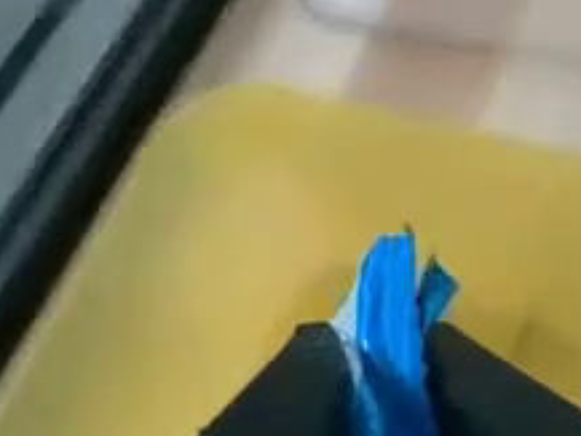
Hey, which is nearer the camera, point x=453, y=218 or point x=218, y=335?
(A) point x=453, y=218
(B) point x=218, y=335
(A)
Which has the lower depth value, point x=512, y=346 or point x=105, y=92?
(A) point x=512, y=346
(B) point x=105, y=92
(A)
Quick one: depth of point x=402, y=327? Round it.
4 in
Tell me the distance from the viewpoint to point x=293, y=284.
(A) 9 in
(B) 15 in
(A)
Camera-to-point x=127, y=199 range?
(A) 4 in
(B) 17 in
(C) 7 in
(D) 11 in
(C)
